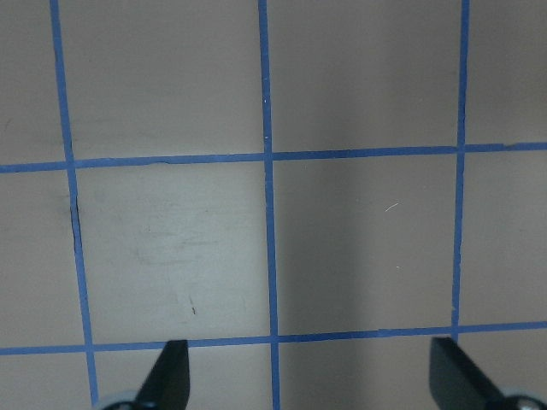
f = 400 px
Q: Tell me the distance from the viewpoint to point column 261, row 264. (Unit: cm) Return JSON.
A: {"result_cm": 50.5}
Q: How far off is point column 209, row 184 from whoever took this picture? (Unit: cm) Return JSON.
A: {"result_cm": 48.8}
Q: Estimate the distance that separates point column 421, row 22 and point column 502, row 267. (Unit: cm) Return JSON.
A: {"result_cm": 32.7}
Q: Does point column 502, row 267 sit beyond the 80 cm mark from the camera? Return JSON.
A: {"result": false}
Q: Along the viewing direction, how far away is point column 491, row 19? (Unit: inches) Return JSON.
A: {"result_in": 18.6}
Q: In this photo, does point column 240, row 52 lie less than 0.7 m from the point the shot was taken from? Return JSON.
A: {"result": true}
